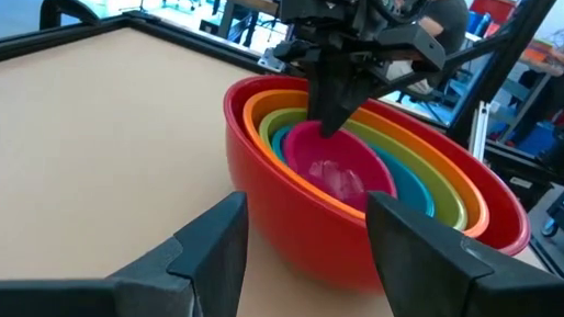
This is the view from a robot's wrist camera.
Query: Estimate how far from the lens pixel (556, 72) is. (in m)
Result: around 3.119 m
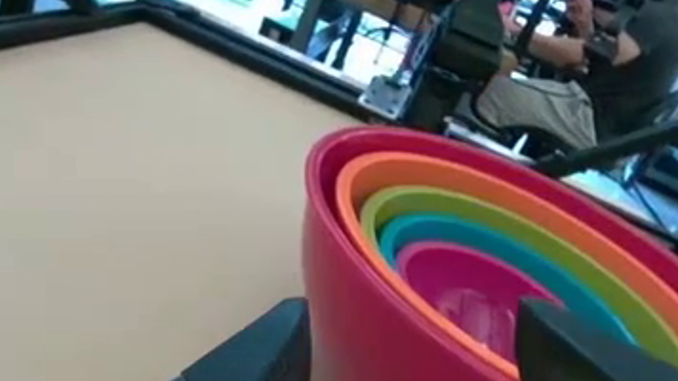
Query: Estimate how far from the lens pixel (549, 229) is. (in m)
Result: around 0.405 m
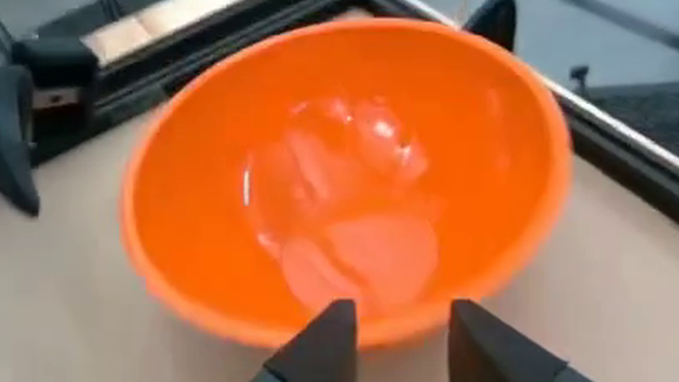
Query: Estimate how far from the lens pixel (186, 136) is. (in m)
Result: around 0.353 m
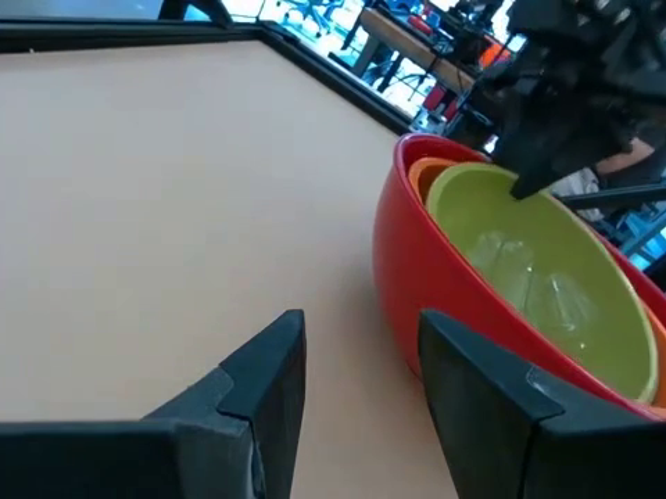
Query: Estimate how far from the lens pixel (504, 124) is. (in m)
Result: around 0.354 m
